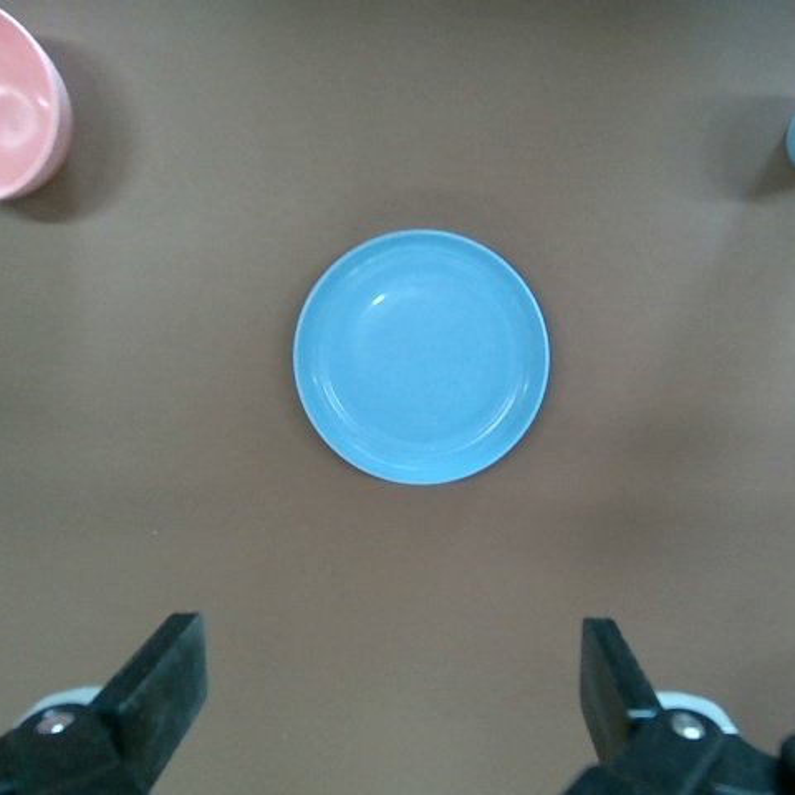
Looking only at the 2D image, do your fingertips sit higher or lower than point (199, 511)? lower
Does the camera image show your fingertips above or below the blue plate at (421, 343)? below
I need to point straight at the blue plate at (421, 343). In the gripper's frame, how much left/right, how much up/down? 0.002 meters left, 0.064 meters up
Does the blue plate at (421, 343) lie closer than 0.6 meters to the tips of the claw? yes
